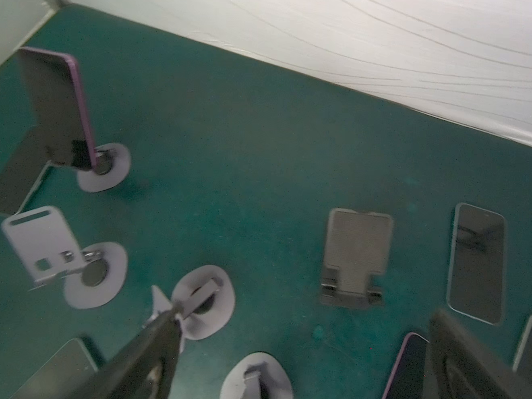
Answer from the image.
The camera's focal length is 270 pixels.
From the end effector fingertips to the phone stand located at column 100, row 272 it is 412 mm.
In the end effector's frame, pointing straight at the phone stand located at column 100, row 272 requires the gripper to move down.
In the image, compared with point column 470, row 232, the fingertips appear lower.
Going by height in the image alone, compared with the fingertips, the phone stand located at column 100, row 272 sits higher.
